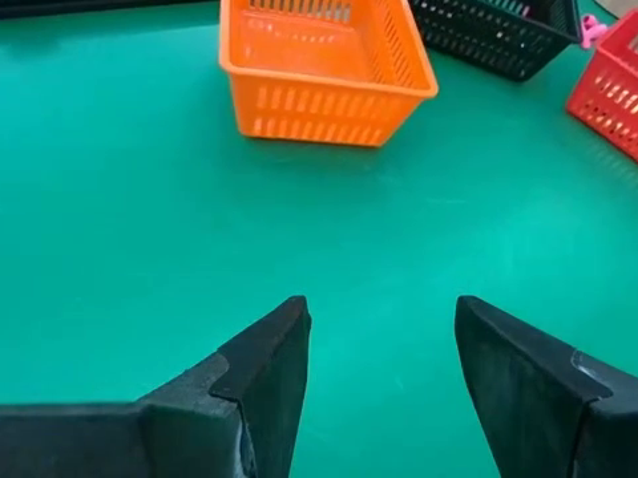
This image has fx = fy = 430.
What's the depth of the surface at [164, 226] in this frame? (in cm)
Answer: 22.3 cm
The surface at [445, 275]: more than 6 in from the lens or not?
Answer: yep
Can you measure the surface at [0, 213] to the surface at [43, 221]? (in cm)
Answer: 1.9 cm
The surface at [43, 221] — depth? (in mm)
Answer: 211 mm
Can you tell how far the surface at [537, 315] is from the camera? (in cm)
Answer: 24.5 cm
